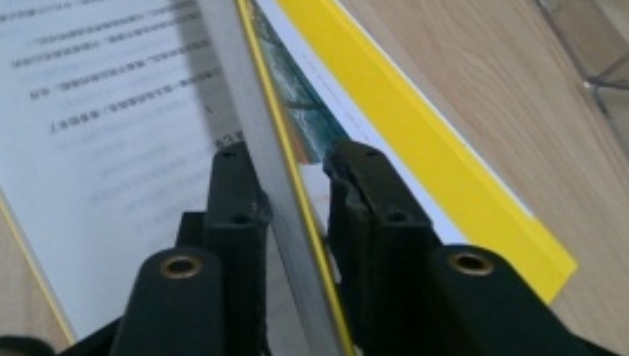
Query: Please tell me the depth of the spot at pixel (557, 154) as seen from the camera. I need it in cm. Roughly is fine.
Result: 23
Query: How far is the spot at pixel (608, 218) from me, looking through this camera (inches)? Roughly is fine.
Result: 9
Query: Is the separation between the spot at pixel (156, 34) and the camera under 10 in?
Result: Yes.
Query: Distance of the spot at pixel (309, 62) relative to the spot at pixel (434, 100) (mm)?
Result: 58
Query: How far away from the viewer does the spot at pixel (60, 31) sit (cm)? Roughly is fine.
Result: 17
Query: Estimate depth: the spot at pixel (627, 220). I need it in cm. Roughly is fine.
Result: 23
